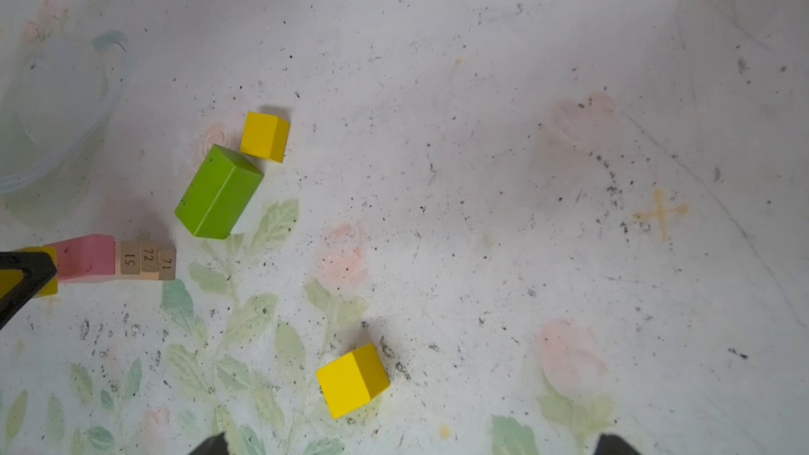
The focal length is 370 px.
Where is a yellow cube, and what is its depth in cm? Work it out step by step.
Position in the image: (353, 378)
Endpoints: (324, 394), (383, 367)
Size in the image = √((383 − 324)² + (394 − 367)²) = 65 px
Actual size ≈ 3.9 cm
Depth = focal length × actual size / size in the image = 370 × 3.9 / 65 = 22.2 cm
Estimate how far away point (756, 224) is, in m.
0.188
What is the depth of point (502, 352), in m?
0.226
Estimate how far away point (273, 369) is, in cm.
28.1
